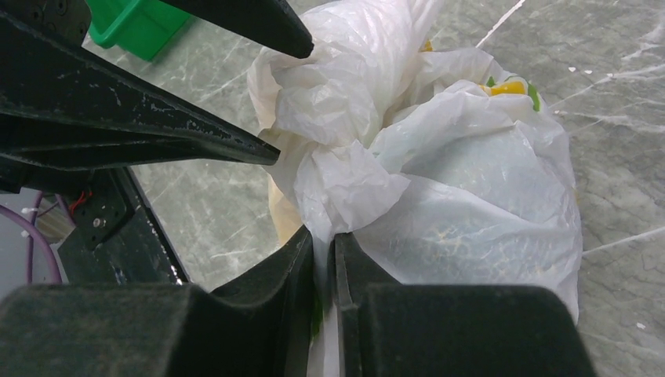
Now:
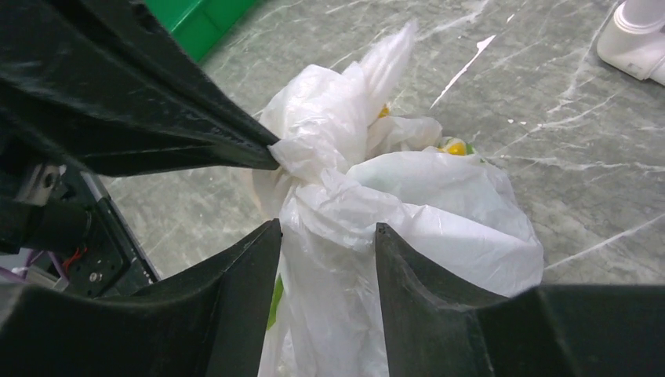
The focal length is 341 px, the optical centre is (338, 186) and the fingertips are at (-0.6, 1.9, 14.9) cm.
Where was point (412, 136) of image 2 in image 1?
[447, 72]
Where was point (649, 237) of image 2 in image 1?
out of view
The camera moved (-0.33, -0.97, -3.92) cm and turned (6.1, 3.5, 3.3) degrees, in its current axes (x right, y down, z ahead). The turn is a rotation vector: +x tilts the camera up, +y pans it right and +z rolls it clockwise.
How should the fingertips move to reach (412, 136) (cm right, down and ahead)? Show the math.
Same point in image 1: (447, 72)
Lens distortion: small
Corrected for the turn = (447, 72) rotated by (-6.1, -3.5, -3.3) degrees = (416, 107)
Disparity in y = 107 - 136 = -29 px
Pixels from centre = 107 - 186 = -79 px
Depth = (focal length * move down - pixels from centre * move ahead) / disparity = (341 * (-0.97) - (-79) * (-3.92)) / (-29) = (-330.77 - 309.68) / (-29) = -640.45 / (-29) = 22.1 cm
Right of the camera = (x - centre x) * depth / focal length = (412 - 338) * 22.1 / 341 = 4.8 cm
Down from the camera = (y - centre y) * depth / focal length = (136 - 186) * 22.1 / 341 = -3.2 cm
From the fingertips = (right, down, depth) - fingertips = (4.8, -3.2, 22.1) - (-0.6, 1.9, 14.9) = (5.4, -5.1, 7.2) cm
Between the fingers? no
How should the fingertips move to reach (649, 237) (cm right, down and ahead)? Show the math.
Same point in image 1: out of view, so can't triangulate
Estimated depth: about 25.1 cm
Right of the camera: about 23.2 cm
Down from the camera: about 3.8 cm
From the fingertips = (right, down, depth) - fingertips = (23.2, 3.8, 25.1) - (-0.6, 1.9, 14.9) = (23.8, 1.9, 10.2) cm
Between the fingers? no
